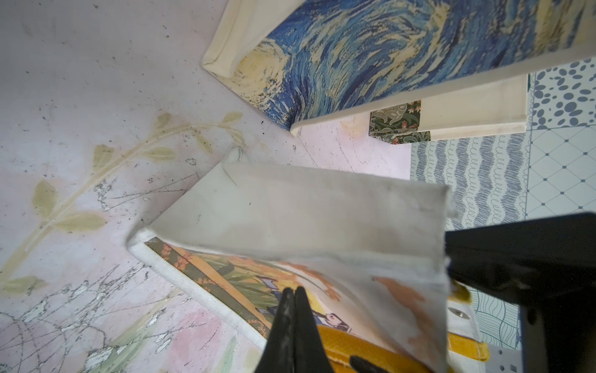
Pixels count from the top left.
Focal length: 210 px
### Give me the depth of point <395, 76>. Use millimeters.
It's about 193 mm away.

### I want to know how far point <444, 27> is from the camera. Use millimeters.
Estimated at 159 mm.

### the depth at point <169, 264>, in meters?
0.214 m from the camera.

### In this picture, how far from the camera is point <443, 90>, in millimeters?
It's roughly 171 mm from the lens.

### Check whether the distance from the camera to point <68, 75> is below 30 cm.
Yes.

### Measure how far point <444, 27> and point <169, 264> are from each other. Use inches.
Roughly 12.3 in.

